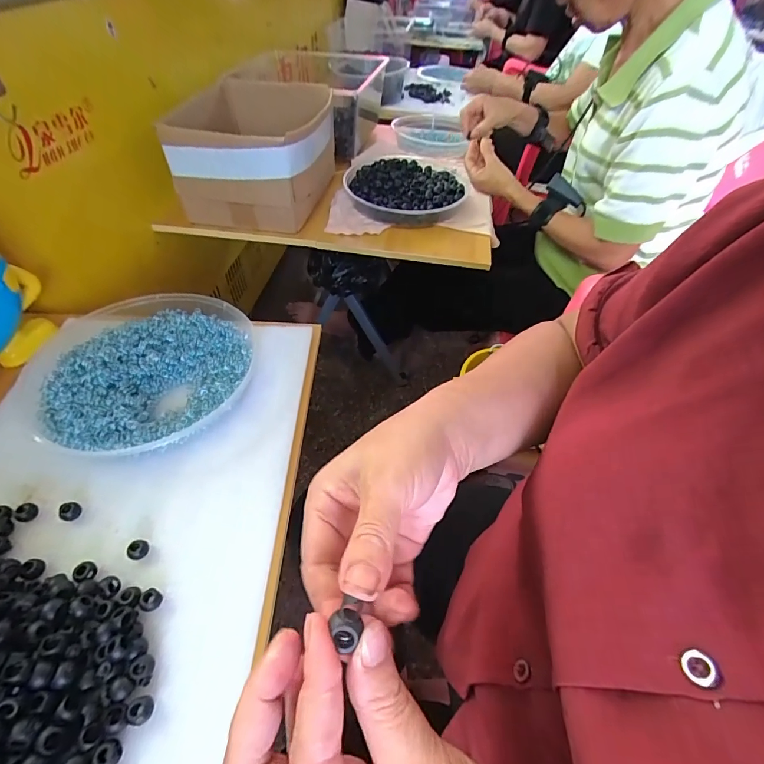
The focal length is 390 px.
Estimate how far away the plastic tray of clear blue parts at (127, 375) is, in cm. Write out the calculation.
Opposite edges: (39, 396), (254, 352)
Real span: about 24.7 cm
Span in pixels = sqrt((254 - 39)^2 + (396 - 352)^2) = 219 px
Distance = focal length * real span / span in pixels = 390 * 24.7 / 219 = 44.0 cm
